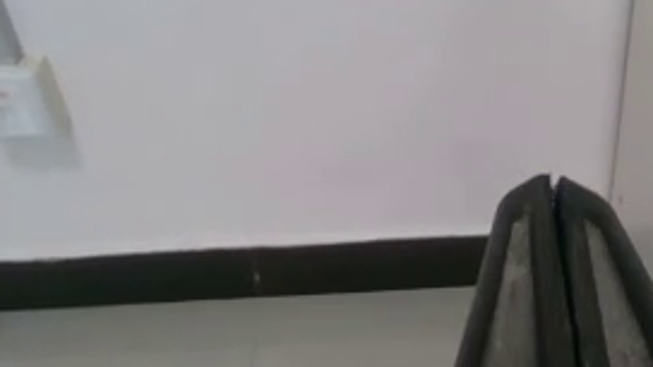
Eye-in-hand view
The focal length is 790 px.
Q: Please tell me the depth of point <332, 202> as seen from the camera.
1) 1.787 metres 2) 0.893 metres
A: 2
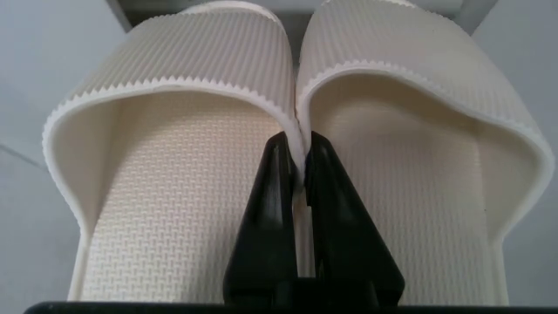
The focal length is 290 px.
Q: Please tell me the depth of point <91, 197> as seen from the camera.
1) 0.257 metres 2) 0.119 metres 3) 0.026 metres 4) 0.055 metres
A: 2
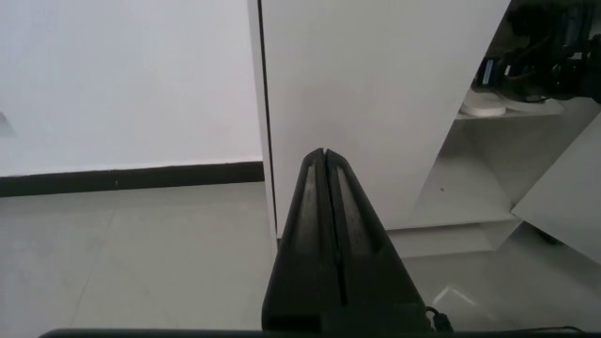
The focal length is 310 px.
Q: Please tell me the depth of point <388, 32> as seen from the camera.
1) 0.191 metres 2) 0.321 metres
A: 2
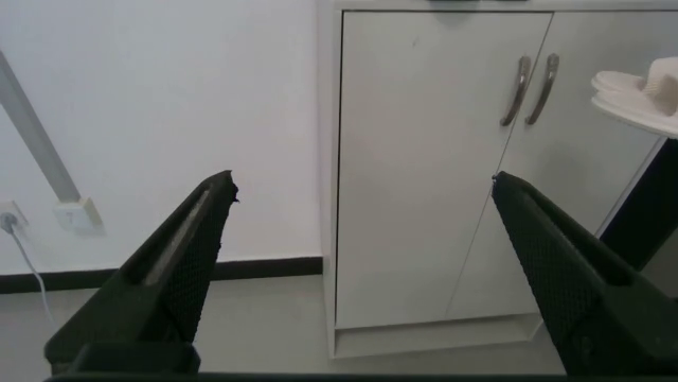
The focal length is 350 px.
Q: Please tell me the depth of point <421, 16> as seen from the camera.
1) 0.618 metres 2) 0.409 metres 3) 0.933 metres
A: 2
